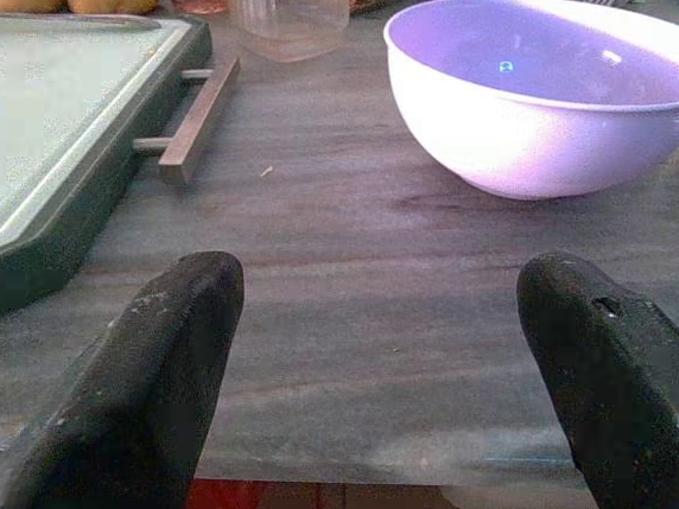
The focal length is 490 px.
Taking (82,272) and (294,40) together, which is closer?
(82,272)

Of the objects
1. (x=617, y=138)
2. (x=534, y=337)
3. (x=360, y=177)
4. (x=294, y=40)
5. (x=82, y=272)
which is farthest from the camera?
(x=294, y=40)

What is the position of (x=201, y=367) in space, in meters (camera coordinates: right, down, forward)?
(-0.022, 0.018, 0.077)

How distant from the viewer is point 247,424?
5.36 inches

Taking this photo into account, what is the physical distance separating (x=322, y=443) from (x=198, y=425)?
63 mm

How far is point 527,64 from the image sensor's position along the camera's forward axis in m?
0.249

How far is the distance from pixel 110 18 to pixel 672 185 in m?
0.370

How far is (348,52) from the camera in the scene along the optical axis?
35.8cm

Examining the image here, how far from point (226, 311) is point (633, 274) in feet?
0.522

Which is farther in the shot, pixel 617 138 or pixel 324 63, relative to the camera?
pixel 324 63

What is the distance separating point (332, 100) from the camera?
0.966 feet

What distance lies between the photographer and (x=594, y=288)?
7.7cm

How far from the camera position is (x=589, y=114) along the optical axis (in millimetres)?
148

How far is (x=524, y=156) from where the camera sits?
16.9cm

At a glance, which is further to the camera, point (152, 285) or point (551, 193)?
point (551, 193)

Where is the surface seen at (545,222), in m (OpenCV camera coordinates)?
(0.087, -0.014, 0.202)

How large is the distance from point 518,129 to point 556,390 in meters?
0.102

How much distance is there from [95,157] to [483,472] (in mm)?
189

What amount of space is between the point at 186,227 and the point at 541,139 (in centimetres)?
14.0

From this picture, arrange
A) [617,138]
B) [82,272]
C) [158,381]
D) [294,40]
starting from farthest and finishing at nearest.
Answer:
[294,40] → [82,272] → [617,138] → [158,381]

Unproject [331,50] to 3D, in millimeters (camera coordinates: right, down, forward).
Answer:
(-6, -152, 360)

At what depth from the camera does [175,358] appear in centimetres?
6.7

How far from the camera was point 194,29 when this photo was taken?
341 millimetres
